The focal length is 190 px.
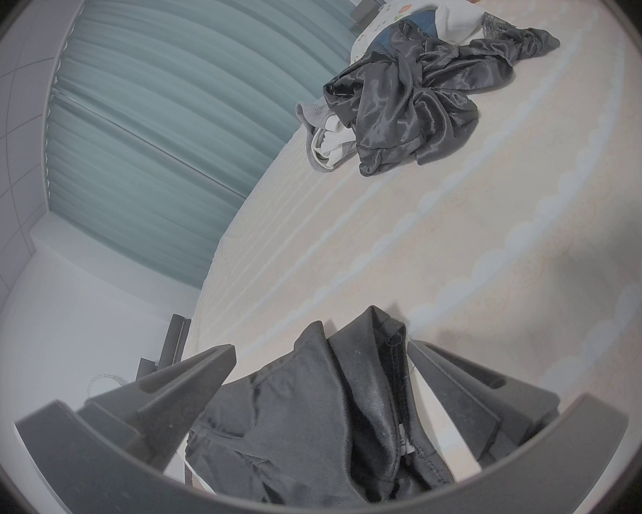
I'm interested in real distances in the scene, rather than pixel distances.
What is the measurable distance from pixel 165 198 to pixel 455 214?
209.9cm

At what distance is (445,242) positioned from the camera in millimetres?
128

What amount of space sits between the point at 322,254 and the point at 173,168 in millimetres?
1791

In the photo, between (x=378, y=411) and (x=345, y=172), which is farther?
(x=345, y=172)

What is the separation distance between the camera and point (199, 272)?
2.138m

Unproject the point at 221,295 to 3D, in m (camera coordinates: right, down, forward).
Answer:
(-0.355, 0.137, 0.623)

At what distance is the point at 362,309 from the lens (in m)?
0.163

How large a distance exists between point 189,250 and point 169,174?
2.924ft

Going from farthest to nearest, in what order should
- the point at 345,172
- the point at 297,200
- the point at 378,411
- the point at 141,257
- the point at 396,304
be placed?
the point at 141,257
the point at 297,200
the point at 345,172
the point at 396,304
the point at 378,411

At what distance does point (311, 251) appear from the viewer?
270mm

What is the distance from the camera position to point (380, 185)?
212 mm

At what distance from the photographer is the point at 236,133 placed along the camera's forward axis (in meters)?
1.206

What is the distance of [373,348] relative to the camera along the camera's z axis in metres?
0.120

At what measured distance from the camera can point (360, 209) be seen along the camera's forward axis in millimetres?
223

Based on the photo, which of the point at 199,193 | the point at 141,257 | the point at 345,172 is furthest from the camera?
the point at 141,257

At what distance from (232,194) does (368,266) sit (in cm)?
168.6

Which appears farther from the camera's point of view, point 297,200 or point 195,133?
point 195,133

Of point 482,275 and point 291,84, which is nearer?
point 482,275

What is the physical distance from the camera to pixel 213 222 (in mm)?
1699

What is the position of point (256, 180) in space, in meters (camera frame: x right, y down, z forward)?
(-0.546, -0.649, 1.500)

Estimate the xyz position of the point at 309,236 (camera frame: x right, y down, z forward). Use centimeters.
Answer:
(-1.7, -3.2, 29.2)

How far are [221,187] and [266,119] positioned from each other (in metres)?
0.686

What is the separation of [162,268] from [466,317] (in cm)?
283.1
